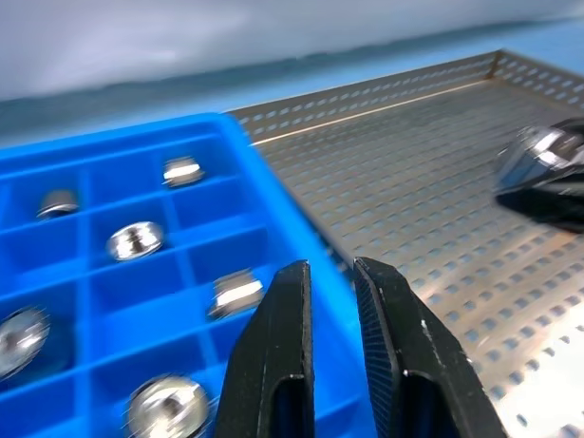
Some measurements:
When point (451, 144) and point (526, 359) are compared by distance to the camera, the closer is point (526, 359).
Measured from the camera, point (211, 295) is 218mm away.
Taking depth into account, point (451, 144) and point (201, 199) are 292mm apart.
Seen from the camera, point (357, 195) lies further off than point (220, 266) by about 114mm.
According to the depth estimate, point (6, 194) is 222mm from the camera.
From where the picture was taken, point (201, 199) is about 250mm away.
